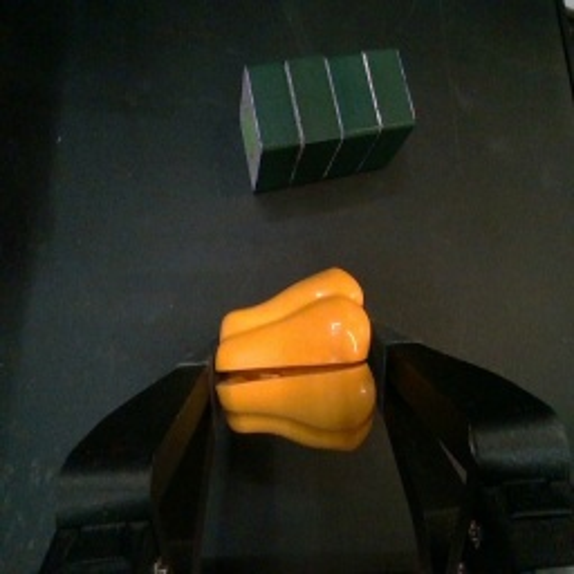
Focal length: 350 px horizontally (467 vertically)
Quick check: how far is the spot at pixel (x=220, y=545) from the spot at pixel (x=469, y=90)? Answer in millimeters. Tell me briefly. approx 244 mm
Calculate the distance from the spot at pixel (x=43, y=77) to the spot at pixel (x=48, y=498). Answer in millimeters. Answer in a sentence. I'd say 153 mm.
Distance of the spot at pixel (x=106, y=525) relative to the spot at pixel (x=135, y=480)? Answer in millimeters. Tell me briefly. Around 9 mm, point to point.
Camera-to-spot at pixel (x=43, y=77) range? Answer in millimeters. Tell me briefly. Close to 177 mm.
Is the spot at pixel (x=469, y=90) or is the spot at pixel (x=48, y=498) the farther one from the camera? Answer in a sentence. The spot at pixel (x=469, y=90) is farther.
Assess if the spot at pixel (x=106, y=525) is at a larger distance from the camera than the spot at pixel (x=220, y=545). no
